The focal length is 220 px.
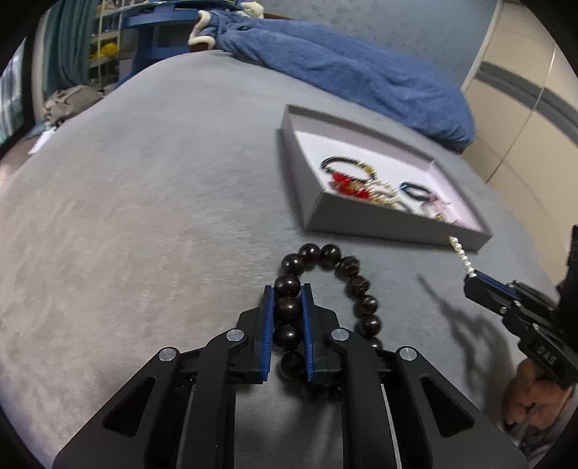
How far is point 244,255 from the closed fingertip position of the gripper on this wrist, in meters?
0.037

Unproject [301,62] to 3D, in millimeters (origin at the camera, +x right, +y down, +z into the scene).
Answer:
(47, -713, 692)

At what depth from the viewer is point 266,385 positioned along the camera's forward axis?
8.8cm

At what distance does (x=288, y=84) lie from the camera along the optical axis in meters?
0.520

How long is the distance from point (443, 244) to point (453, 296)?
0.067m

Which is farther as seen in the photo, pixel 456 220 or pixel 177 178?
pixel 456 220

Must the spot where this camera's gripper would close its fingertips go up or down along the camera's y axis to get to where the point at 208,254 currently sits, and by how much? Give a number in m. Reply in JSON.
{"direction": "up", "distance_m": 0.025}

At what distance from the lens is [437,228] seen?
7.03 inches

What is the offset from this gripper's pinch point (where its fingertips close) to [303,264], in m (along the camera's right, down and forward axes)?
(0.009, -0.019, 0.001)

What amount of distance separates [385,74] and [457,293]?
1.041 meters

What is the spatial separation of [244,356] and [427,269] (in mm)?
181

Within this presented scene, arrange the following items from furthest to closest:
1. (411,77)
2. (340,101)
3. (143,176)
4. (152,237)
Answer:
1. (411,77)
2. (340,101)
3. (143,176)
4. (152,237)

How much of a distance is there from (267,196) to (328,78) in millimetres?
845

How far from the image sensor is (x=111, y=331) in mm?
77

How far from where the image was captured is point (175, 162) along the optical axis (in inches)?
6.63

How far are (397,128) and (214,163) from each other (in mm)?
655

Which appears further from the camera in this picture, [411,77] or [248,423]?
[411,77]

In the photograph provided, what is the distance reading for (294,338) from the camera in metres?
0.102

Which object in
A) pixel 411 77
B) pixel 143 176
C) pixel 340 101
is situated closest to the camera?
pixel 143 176

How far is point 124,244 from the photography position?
10.8 cm

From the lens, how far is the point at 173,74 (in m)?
0.336

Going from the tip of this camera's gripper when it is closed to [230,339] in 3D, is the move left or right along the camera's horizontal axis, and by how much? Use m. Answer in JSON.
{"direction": "left", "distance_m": 0.022}

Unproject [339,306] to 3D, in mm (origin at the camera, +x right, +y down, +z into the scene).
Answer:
(30, 42, 129)

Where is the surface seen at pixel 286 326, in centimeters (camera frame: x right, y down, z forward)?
(-0.1, 4.5, 10.6)

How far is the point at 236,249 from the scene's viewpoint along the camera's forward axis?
0.134m

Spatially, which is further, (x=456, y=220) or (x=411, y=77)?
(x=411, y=77)

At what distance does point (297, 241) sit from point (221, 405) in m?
0.118
